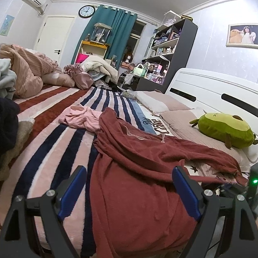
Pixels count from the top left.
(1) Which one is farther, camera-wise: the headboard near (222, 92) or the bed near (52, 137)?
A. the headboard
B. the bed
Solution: A
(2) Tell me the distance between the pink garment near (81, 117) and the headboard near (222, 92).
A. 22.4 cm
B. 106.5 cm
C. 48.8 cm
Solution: B
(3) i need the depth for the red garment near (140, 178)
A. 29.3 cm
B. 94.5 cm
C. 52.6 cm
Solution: A
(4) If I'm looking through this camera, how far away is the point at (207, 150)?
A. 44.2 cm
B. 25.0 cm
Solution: A
